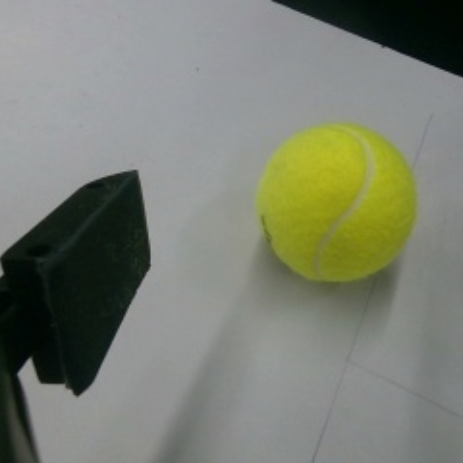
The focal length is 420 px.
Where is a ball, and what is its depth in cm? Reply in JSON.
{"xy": [336, 203], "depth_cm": 14.8}
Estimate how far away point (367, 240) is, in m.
0.15
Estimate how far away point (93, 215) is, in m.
0.08
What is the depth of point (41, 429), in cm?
14.1
